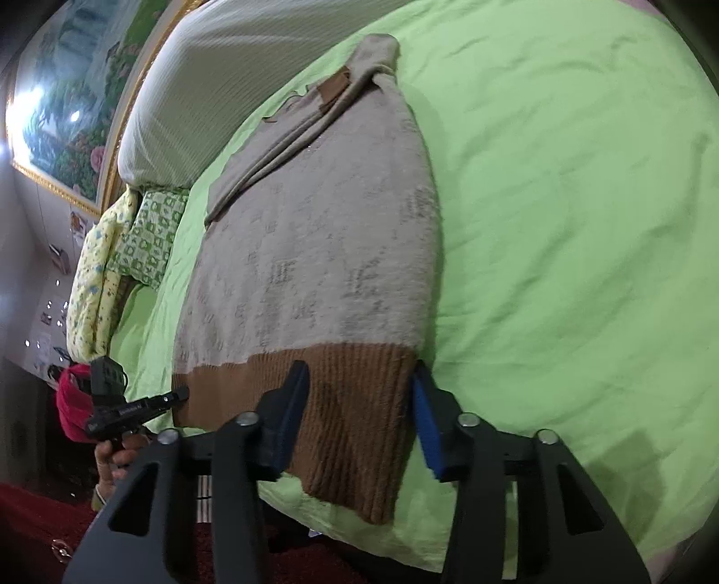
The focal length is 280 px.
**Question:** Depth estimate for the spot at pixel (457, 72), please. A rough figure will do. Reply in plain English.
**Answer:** Roughly 7 inches from the viewpoint.

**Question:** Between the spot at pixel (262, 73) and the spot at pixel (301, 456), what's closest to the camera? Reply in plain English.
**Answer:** The spot at pixel (301, 456) is closer.

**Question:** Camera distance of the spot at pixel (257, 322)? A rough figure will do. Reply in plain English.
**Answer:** It's roughly 9 inches from the lens.

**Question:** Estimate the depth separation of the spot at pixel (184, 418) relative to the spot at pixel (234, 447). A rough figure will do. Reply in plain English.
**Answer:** Around 8 inches, I think.

